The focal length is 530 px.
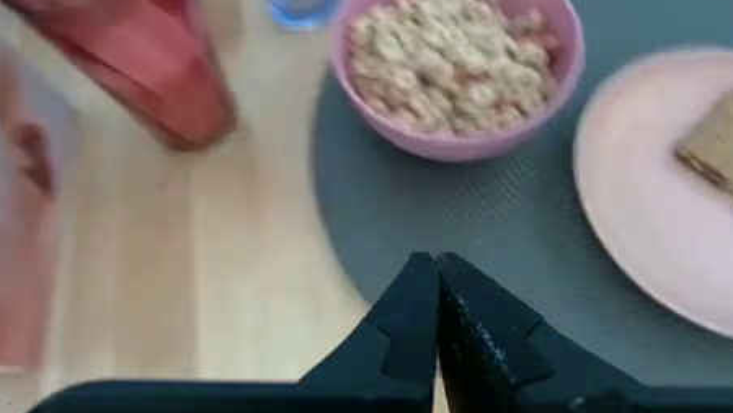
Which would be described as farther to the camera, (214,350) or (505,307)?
(214,350)

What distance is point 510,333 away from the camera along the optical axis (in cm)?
7.0

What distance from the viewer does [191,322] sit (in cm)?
33.5

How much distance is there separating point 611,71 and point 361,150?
0.195 m

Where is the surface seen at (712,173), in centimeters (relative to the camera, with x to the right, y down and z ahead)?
(22.6, -2.1, 33.6)

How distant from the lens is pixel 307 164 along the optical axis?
0.373 metres

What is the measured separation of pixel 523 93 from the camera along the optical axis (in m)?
0.318

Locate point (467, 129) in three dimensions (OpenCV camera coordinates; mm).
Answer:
(62, -47, 318)

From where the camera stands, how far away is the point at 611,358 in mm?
307

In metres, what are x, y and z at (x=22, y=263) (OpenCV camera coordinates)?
(-0.209, 0.034, 0.325)

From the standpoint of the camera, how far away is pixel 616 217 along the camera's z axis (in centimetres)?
33.2

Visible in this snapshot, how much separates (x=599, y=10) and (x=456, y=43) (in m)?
0.169

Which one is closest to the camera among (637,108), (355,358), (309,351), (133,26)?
(355,358)

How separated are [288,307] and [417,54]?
0.175 meters

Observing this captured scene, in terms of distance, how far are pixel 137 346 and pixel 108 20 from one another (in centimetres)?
19.3

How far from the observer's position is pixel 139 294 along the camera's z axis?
34.4cm

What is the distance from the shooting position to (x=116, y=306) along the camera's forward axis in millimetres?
342

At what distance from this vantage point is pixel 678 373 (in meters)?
0.300

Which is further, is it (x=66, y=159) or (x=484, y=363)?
(x=66, y=159)

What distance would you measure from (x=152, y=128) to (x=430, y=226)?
195 mm

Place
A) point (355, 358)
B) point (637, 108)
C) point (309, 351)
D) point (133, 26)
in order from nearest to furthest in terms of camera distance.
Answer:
point (355, 358) < point (133, 26) < point (309, 351) < point (637, 108)

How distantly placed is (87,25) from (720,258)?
377 millimetres

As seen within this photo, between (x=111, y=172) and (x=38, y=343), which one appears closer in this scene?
(x=38, y=343)
